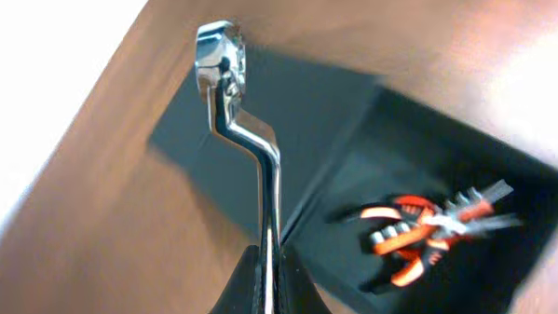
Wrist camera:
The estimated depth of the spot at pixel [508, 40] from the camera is 14 inches.
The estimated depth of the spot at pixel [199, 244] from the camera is 15 inches.
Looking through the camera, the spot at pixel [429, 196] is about 13 inches away.
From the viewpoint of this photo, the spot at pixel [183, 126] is 16 inches away.
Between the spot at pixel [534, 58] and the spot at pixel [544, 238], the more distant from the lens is the spot at pixel [534, 58].
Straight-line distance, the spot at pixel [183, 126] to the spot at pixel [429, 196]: 13 inches.
